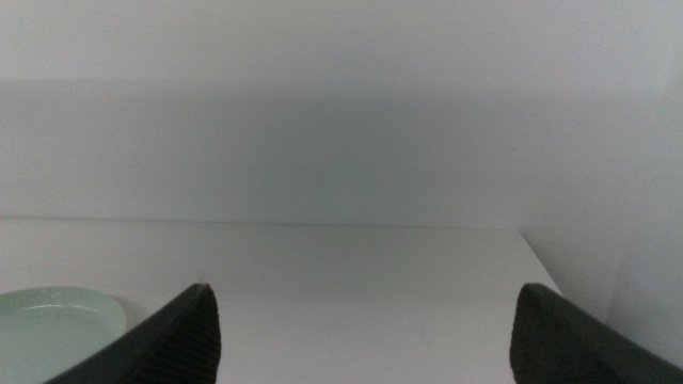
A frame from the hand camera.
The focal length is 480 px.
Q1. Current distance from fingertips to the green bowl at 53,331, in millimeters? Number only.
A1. 418

